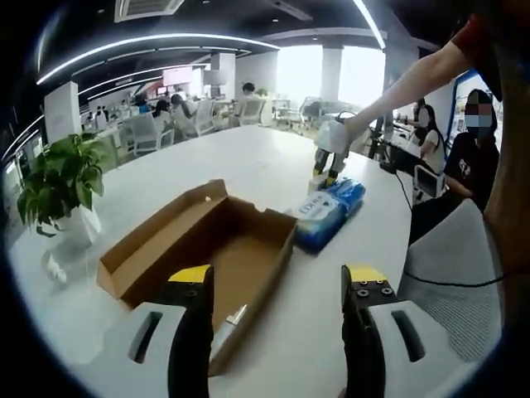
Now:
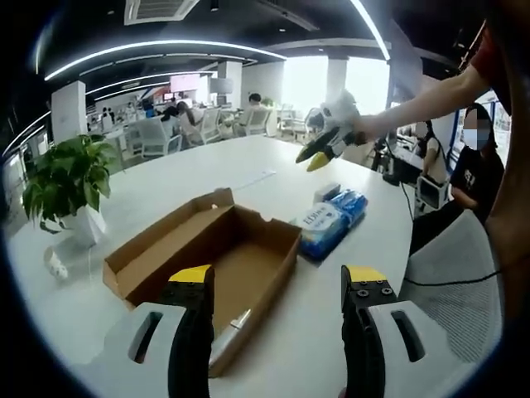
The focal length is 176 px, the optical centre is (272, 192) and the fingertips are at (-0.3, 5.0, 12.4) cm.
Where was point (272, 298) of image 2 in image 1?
[268, 292]
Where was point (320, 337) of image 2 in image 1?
[317, 331]
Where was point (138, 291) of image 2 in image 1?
[132, 289]
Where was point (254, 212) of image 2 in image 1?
[248, 203]
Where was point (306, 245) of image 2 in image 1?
[303, 236]
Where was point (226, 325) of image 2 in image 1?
[222, 321]
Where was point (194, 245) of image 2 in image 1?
[187, 239]
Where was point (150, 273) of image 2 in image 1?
[144, 270]
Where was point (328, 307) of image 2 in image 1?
[325, 299]
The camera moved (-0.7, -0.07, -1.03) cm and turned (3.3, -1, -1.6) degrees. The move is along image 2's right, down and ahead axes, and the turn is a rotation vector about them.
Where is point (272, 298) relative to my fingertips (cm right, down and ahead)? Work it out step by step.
Same point in image 1: (268, 292)
Lens distortion: too large to triangulate
Estimated depth ≈ 25.4 cm
Right of the camera ≈ -0.1 cm
Down from the camera ≈ 17.8 cm
Offset = (right, down, depth) − fingertips = (-0.1, 17.8, 25.4) − (-0.3, 5.0, 12.4) = (0.2, 12.8, 13.0) cm
Between the fingers? no
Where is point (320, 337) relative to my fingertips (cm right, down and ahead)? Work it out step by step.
Same point in image 1: (317, 331)
Lens distortion: too large to triangulate
Estimated depth ≈ 20.2 cm
Right of the camera ≈ 7.6 cm
Down from the camera ≈ 23.3 cm
Offset = (right, down, depth) − fingertips = (7.6, 23.3, 20.2) − (-0.3, 5.0, 12.4) = (7.9, 18.3, 7.8) cm
Between the fingers? no
